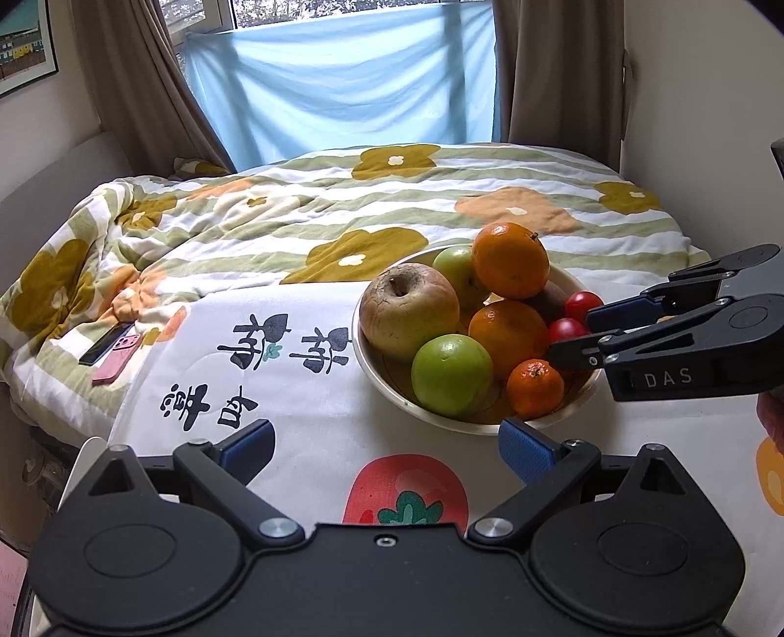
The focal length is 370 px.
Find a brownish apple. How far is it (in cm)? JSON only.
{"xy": [410, 310], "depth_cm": 23.9}
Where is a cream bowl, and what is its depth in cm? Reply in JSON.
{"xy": [581, 391], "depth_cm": 21.5}
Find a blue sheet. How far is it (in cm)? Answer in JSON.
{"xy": [342, 84], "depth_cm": 123.0}
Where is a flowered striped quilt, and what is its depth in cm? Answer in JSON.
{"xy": [342, 206], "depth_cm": 92.1}
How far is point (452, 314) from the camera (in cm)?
24.8
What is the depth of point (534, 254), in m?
0.239
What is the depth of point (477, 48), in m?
1.089
